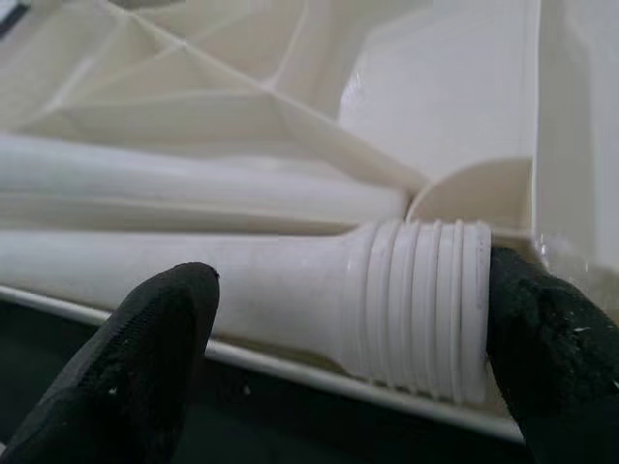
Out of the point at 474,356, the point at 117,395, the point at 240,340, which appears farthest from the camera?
the point at 240,340

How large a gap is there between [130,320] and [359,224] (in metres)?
0.075

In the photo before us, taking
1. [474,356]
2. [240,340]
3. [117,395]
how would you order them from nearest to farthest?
[117,395]
[474,356]
[240,340]

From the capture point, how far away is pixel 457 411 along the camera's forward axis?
0.108m

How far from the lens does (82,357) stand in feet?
0.204

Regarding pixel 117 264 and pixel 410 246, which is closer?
pixel 410 246

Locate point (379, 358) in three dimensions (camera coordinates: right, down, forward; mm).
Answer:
(17, 31, 92)

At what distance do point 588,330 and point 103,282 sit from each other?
0.447 feet

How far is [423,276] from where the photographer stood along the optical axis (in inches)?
3.38

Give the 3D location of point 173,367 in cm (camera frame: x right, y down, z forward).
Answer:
(-2.4, 2.6, 7.2)

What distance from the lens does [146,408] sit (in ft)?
0.208

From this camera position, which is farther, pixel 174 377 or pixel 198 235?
pixel 198 235

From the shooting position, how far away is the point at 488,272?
0.082 m

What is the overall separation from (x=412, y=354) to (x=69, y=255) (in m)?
0.123

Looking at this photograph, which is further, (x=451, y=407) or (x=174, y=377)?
(x=451, y=407)

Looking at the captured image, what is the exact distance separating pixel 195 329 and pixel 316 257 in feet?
0.119

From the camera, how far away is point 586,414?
2.32 inches

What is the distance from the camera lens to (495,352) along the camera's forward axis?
0.077 metres

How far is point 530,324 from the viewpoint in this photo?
68 millimetres

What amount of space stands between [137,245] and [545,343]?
12.0 cm

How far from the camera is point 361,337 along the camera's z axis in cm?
9.2

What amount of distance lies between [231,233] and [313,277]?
1.80 inches

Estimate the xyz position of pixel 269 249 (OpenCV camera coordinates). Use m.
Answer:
(-0.011, 0.007, 0.115)
